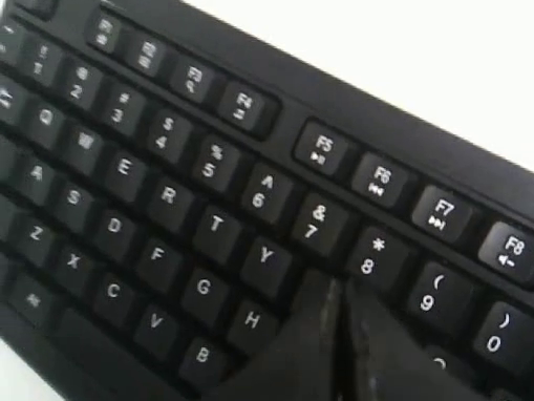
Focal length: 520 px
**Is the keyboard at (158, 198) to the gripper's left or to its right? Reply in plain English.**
For the keyboard, it's left.

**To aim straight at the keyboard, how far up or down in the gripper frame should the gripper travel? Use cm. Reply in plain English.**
Just 1.4 cm up.

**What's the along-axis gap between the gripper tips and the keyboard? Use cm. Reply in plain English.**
5.7 cm or so.

